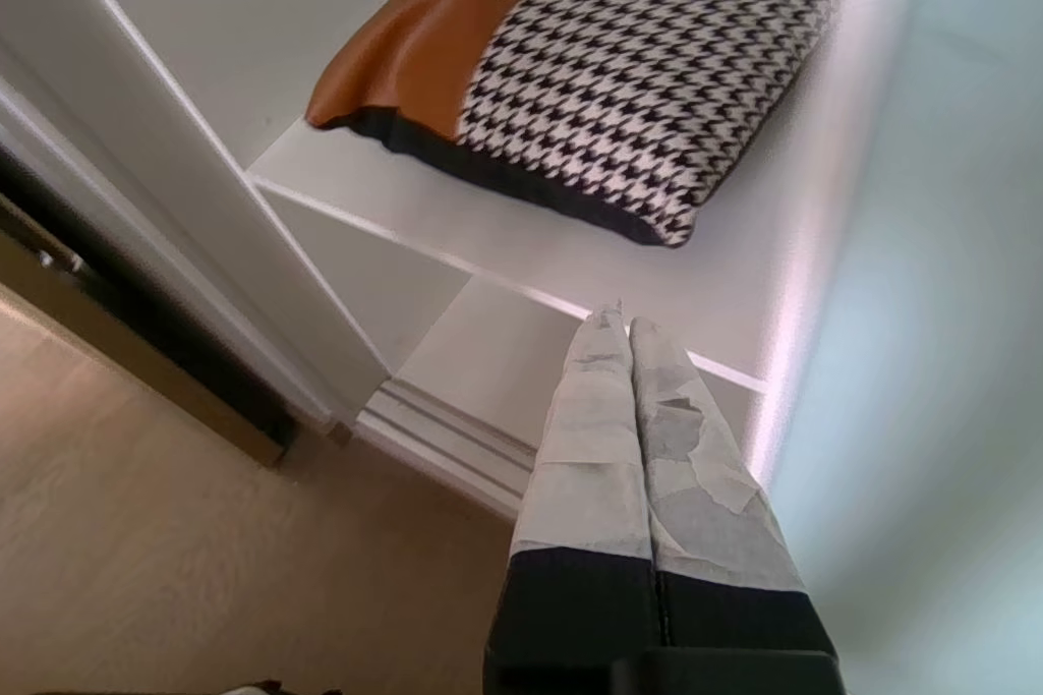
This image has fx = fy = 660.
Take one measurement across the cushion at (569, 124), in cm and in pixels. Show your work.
Physical size ~ 40.4 cm
Edges: (307, 124), (762, 124)
Size in pixels = 762 - 307 = 455 px
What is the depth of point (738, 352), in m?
0.505
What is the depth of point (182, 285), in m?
0.779
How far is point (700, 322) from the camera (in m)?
0.523
